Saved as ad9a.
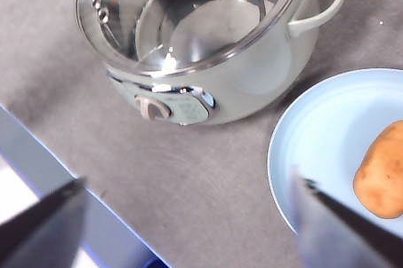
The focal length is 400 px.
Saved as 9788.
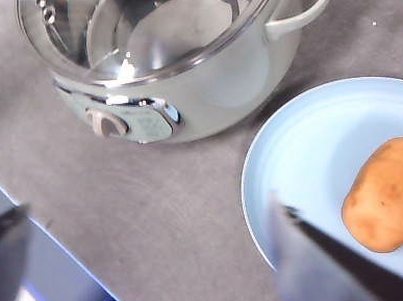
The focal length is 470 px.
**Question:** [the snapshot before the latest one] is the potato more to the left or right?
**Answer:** right

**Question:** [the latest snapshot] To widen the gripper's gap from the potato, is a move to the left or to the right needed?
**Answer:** left

